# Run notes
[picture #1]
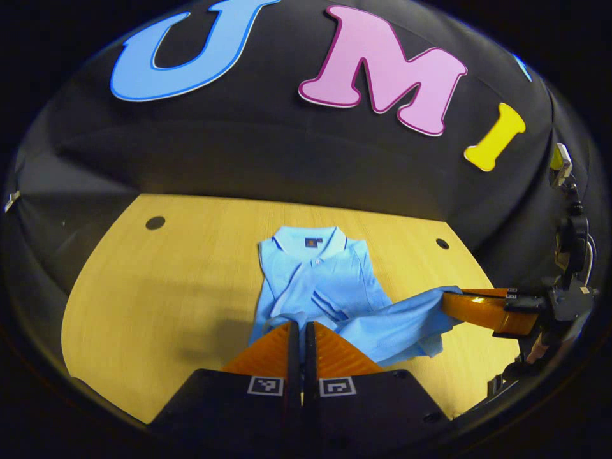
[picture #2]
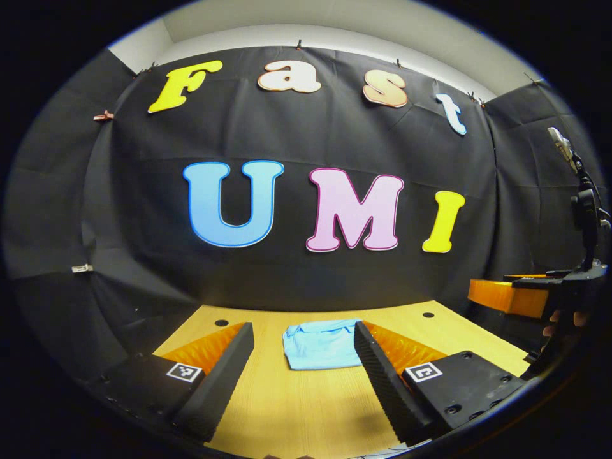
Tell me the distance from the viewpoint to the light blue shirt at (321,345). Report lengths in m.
0.531 metres
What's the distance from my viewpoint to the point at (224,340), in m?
0.111 metres
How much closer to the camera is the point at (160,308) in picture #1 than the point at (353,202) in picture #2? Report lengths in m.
0.400 metres
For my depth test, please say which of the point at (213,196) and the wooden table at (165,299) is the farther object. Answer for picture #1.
the point at (213,196)
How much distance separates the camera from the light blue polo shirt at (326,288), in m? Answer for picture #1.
0.361 metres
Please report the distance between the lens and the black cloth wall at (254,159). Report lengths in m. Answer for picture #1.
0.408 metres
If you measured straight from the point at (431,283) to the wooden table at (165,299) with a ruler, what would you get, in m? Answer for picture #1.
0.583 metres
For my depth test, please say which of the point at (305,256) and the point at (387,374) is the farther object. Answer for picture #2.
the point at (305,256)
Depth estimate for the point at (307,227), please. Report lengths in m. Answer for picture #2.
0.672 metres
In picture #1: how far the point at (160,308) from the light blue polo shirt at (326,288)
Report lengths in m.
0.308 metres
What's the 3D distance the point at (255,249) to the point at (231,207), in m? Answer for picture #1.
0.177 metres
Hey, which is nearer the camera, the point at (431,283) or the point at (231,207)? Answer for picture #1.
the point at (431,283)
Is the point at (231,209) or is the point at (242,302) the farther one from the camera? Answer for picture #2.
the point at (242,302)
